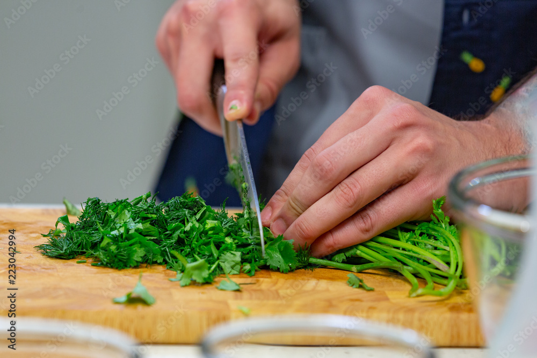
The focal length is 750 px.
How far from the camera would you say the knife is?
0.559 meters
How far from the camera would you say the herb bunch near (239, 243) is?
0.477 meters
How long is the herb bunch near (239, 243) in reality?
0.266 meters
